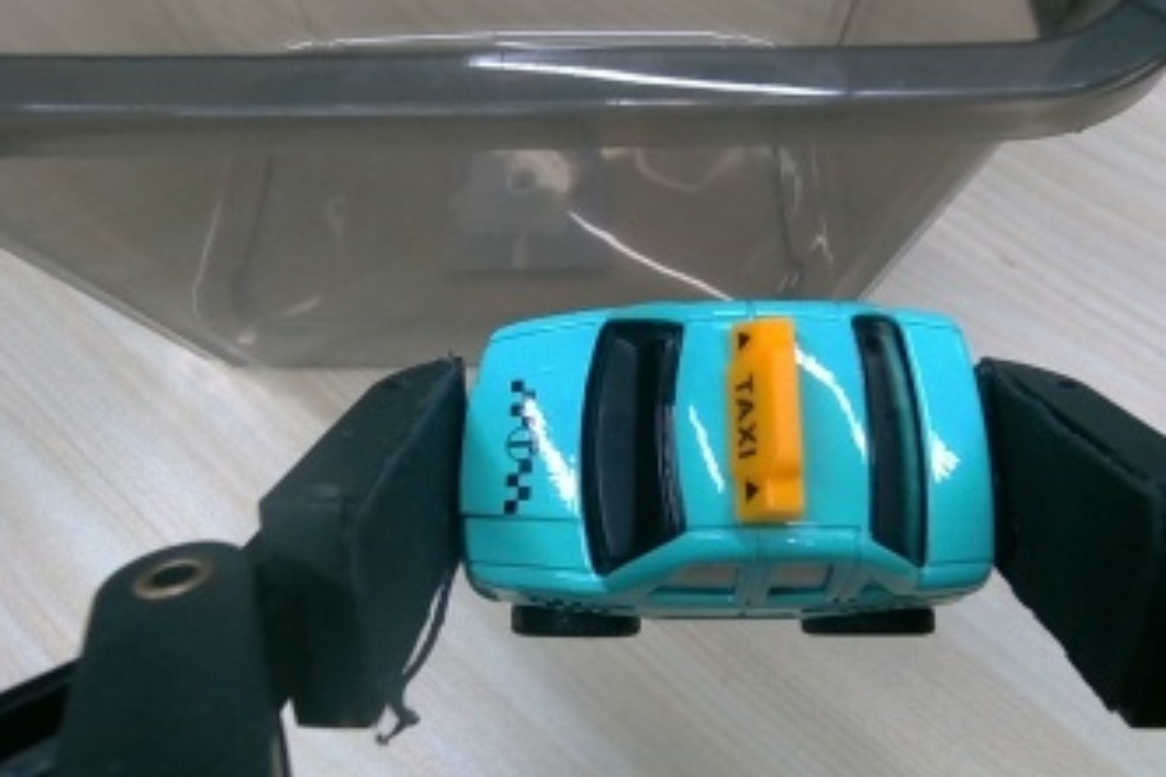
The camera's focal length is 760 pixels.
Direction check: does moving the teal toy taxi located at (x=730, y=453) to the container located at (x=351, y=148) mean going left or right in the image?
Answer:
Left
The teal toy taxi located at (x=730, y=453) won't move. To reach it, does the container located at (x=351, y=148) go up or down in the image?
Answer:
Down
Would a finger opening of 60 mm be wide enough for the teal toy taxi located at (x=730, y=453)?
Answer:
Yes
